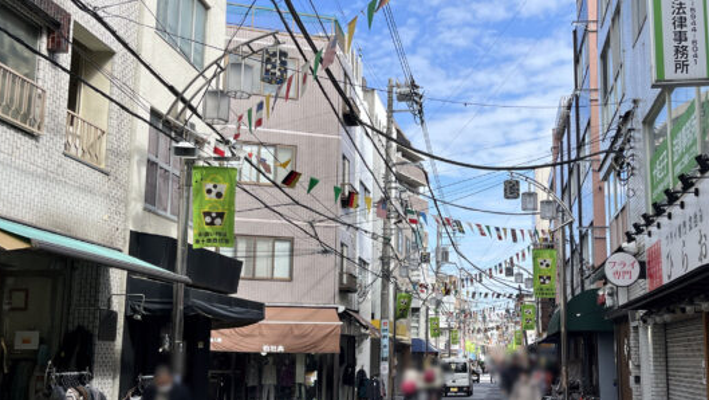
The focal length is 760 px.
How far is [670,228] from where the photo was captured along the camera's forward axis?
52.3 feet

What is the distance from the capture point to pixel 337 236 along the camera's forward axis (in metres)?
41.3

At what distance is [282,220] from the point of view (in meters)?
39.8

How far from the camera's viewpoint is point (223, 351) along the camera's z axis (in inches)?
1313

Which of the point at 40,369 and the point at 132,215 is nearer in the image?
the point at 132,215

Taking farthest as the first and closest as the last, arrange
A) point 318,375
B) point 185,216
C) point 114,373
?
point 318,375, point 114,373, point 185,216

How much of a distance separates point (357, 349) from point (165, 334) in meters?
43.2

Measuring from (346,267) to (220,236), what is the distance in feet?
129

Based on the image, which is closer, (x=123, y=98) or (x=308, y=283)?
(x=123, y=98)

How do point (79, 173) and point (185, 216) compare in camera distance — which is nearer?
point (185, 216)

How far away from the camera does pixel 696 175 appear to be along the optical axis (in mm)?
14341

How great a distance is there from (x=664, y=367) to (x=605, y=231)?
38.0ft

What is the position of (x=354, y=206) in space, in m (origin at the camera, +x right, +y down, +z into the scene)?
(0.02, 0.25, 30.61)

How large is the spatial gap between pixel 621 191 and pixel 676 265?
392 inches

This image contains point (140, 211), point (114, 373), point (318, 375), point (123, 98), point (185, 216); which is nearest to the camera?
point (185, 216)

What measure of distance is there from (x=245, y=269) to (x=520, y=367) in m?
37.7

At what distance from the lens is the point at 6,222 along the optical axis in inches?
482

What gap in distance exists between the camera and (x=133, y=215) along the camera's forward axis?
348 cm

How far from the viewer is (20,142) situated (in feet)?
45.0

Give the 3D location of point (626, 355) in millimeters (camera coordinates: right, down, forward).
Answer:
(9299, 5296, 25090)

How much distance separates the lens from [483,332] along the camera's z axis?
10.1 feet

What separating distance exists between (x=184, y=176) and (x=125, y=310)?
50 cm

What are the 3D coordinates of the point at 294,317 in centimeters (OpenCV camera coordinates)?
(-300, 589, 3818)
